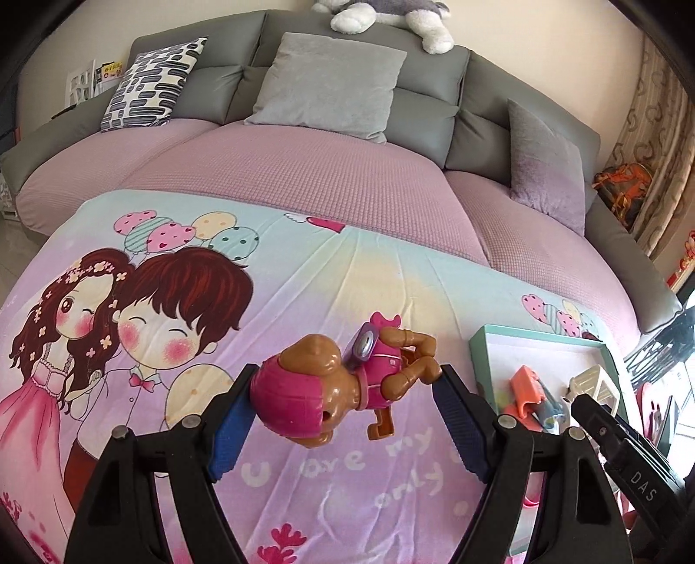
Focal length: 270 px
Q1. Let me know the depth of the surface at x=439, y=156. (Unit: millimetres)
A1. Around 779 mm.

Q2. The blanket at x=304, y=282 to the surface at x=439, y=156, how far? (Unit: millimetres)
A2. Around 783 mm.

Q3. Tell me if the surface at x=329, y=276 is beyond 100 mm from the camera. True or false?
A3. True.

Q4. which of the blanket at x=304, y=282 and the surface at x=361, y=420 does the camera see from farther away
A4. The blanket at x=304, y=282.

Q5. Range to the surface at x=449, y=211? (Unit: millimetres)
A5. Around 475 mm.

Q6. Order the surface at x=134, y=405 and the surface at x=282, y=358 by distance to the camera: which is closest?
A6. The surface at x=282, y=358.

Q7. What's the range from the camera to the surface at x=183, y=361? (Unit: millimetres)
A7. Around 186 mm.

